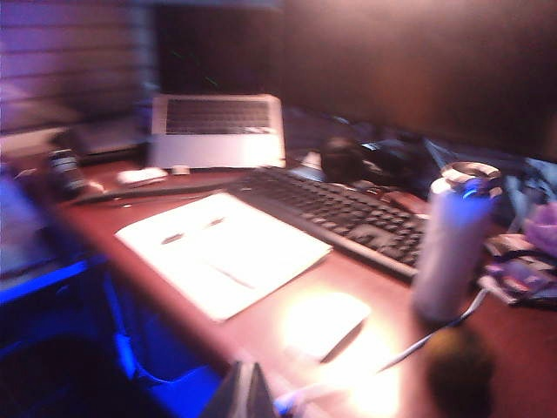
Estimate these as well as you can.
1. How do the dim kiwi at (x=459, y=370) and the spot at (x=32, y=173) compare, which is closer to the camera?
The dim kiwi at (x=459, y=370).
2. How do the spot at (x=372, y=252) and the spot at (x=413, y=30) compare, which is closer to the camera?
The spot at (x=372, y=252).
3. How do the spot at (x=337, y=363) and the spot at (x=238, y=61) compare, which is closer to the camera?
The spot at (x=337, y=363).
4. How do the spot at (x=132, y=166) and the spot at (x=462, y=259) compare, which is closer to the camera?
The spot at (x=462, y=259).
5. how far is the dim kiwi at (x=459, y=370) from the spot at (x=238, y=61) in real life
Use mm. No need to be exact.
856mm.
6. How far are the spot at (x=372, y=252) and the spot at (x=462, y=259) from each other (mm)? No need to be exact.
169mm.
